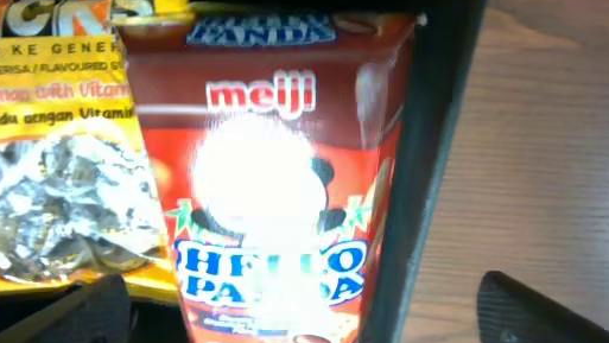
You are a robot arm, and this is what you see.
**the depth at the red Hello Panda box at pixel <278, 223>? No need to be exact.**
10 cm.

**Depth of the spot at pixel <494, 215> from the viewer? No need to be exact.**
21 cm.

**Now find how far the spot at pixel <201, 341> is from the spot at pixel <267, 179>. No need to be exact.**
7 cm.

